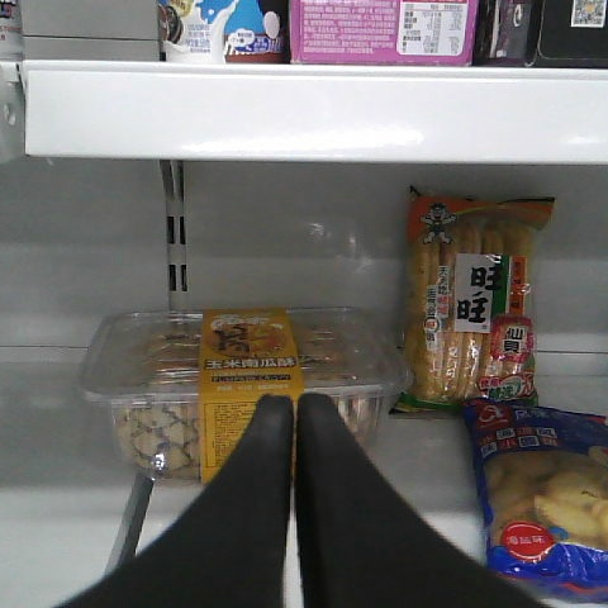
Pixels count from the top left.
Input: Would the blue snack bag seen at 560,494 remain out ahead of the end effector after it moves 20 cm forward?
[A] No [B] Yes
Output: B
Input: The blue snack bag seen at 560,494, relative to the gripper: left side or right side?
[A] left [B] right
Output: B
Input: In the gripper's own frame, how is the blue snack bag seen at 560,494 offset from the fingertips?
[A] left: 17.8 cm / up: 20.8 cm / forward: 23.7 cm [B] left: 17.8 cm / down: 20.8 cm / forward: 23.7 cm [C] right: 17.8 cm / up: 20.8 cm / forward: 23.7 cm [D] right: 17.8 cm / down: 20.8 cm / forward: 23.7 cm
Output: D
